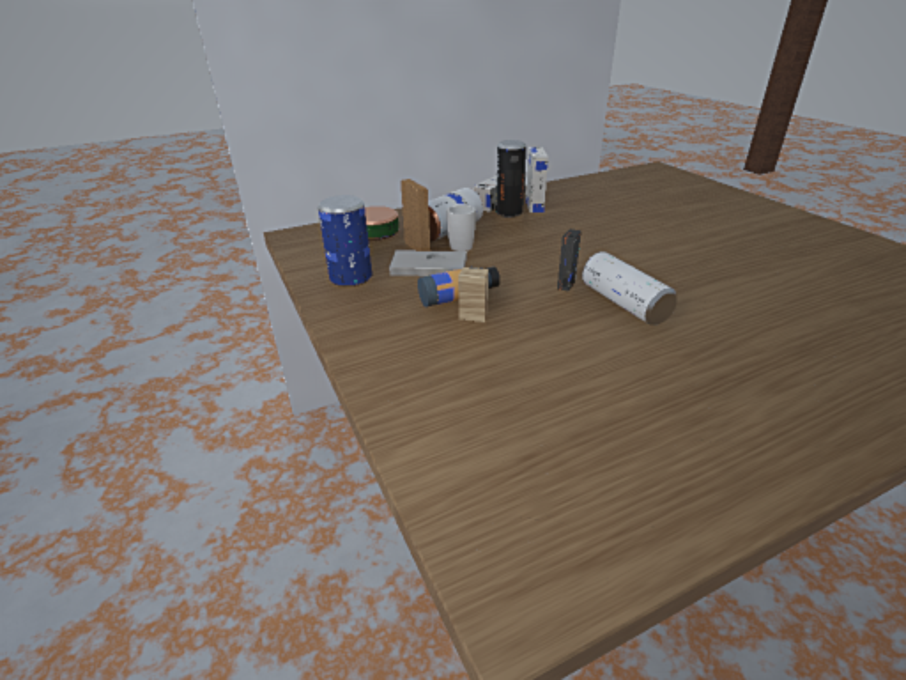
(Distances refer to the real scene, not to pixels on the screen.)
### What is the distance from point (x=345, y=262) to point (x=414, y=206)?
roughly 0.160 m

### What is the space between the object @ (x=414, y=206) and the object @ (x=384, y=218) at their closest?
roughly 0.037 m

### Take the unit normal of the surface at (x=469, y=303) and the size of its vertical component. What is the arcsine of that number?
roughly 0 degrees

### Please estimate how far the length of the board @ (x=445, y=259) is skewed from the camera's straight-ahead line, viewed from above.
roughly 85 degrees

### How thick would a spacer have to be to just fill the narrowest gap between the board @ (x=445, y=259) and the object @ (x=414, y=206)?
roughly 0.011 m

